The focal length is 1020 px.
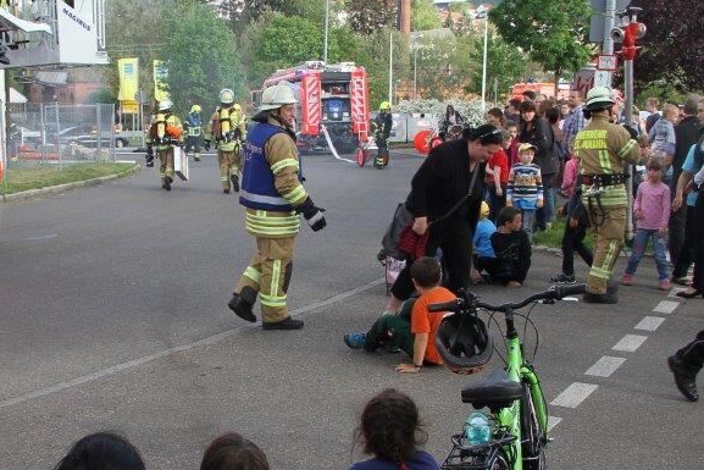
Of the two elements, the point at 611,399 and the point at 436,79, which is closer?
the point at 611,399

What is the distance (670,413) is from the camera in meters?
6.61

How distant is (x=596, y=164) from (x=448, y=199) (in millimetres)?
2184

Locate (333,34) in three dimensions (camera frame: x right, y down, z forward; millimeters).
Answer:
(-1314, -14029, 71718)

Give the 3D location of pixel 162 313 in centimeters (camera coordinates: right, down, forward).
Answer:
(-173, 71, 920)

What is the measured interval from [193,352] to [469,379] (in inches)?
84.5

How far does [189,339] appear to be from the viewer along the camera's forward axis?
8238 mm

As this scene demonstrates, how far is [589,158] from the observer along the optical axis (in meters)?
9.72

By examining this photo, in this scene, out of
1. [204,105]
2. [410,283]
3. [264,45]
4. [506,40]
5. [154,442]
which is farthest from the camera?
[264,45]

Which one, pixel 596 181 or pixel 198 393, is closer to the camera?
pixel 198 393

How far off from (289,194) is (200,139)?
30445 millimetres

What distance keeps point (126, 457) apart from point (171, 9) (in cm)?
6494

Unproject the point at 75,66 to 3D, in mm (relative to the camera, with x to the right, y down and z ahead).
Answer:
(-4370, -2659, 15872)

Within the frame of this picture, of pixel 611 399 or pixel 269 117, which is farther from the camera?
pixel 269 117

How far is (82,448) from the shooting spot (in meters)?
2.65

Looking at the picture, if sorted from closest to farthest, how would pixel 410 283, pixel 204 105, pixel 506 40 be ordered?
pixel 410 283 → pixel 506 40 → pixel 204 105

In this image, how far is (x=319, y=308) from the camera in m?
9.61

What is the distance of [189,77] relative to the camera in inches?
2196

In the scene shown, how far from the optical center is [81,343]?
315 inches

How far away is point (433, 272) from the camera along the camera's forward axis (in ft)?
23.6

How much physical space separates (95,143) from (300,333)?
21.7 metres

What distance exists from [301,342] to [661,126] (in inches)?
232

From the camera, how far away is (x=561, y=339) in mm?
8565
